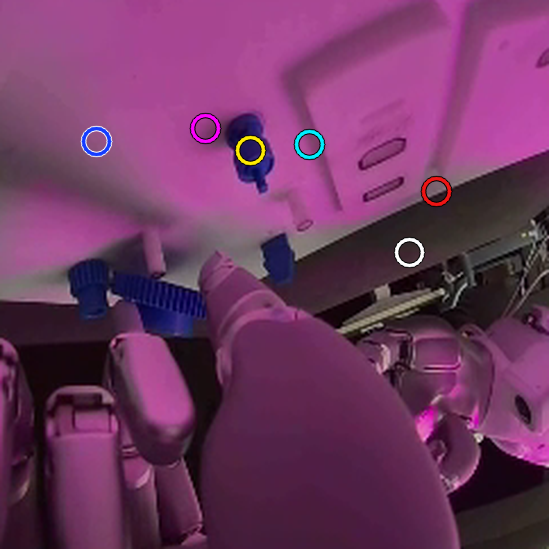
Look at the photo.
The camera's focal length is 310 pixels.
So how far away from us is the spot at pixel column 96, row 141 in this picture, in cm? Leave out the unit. 8.2
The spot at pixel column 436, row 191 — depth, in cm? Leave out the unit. 22.1
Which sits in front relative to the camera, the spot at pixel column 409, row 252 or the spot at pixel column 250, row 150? spot at pixel column 250, row 150
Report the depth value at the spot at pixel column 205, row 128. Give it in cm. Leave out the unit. 10.0
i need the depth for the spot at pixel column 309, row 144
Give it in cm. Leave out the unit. 13.0
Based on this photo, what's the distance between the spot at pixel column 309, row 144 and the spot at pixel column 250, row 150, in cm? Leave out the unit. 3.9
